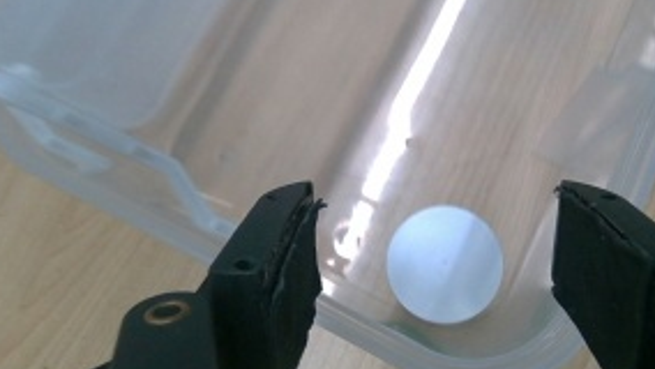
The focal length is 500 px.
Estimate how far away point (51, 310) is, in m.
0.234
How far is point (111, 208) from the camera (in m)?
0.240
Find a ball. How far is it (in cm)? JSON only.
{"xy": [446, 264], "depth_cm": 22.3}
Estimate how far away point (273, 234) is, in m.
0.080
